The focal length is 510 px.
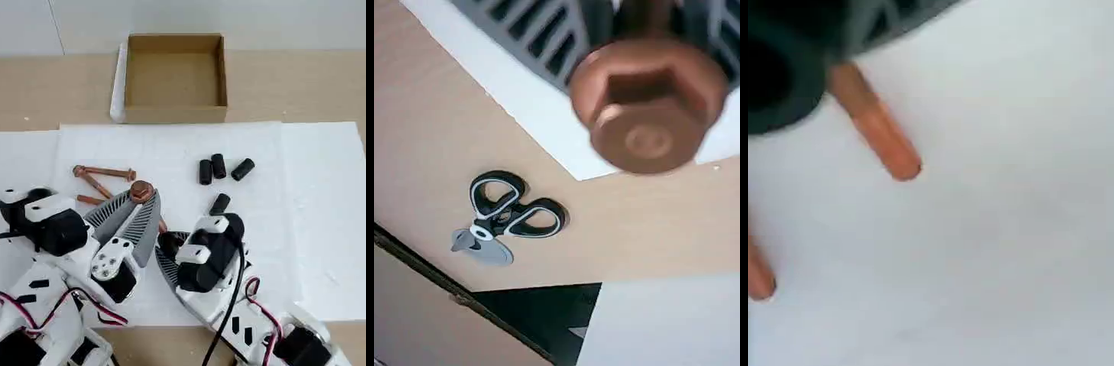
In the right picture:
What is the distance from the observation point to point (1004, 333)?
24.2cm

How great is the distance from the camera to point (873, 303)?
12.05 inches

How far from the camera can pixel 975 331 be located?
244 millimetres

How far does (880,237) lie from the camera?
29.8 cm
